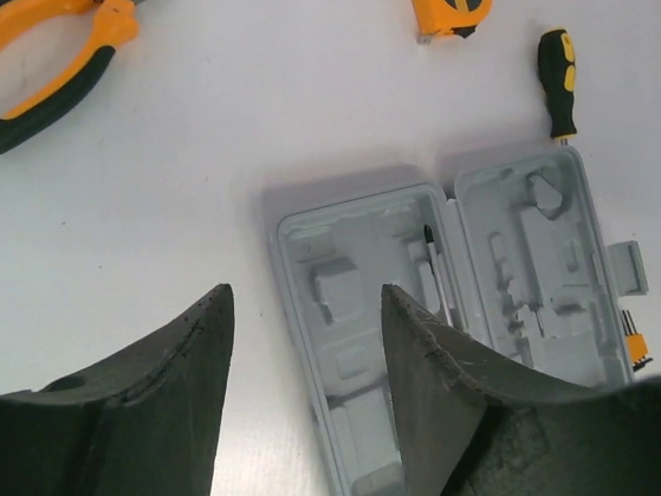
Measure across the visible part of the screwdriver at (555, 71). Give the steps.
Real span ≈ 8.1 cm
Edges: (555, 30), (557, 139)
Span in pixels = √((557 - 555)² + (139 - 30)²) = 109 px
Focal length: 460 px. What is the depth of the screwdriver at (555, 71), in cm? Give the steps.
Depth = focal length × real span / span in pixels = 460 × 8.1 / 109 = 34.2 cm
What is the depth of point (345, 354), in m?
0.282
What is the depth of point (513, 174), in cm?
33.2
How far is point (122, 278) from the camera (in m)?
0.247
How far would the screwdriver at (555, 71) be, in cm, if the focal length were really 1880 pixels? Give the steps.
Depth = focal length × real span / span in pixels = 1880 × 8.1 / 109 = 139.7 cm
